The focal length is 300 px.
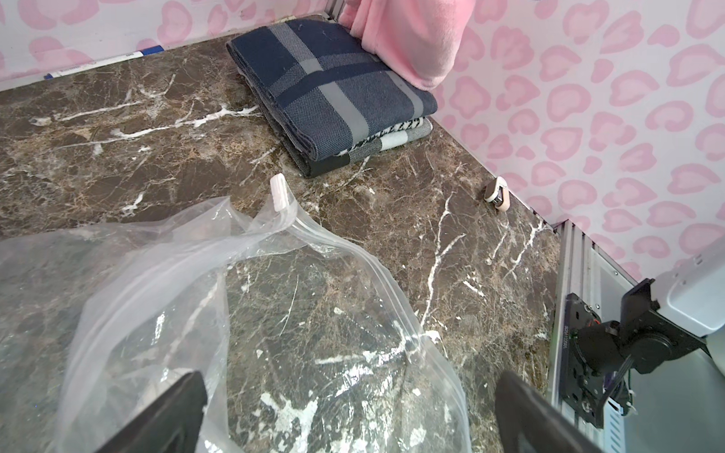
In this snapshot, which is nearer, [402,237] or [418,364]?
[418,364]

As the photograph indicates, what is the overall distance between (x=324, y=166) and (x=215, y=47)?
0.840ft

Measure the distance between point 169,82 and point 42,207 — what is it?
206 millimetres

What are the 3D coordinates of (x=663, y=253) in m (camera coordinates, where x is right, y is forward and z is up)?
(0.602, 0.637, -0.050)

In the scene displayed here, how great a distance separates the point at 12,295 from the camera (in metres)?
0.223

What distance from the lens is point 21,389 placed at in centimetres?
20.6

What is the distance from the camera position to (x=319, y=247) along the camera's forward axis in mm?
371

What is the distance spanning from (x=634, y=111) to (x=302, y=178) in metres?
0.589

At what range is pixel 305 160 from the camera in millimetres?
413

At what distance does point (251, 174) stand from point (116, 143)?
14.2 centimetres

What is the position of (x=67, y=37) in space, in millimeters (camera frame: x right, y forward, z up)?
(-341, 325, 205)

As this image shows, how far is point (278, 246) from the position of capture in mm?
346

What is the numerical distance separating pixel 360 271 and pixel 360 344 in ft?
0.267

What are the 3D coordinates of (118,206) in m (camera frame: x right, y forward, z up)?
(-0.242, 0.286, 0.019)

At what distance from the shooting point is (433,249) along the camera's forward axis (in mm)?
463

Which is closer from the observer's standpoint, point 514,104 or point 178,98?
point 178,98

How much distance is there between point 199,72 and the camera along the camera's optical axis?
0.411 metres

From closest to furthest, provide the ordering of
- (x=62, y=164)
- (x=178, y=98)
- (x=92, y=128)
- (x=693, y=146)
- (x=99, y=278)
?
(x=99, y=278)
(x=62, y=164)
(x=92, y=128)
(x=178, y=98)
(x=693, y=146)

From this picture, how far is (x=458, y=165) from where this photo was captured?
1.993 feet

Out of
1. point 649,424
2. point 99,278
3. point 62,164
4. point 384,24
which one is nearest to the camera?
point 99,278

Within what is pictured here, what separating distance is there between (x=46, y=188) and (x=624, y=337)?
2.276 ft

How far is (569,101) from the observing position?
0.585m

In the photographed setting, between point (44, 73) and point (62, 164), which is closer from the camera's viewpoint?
point (62, 164)
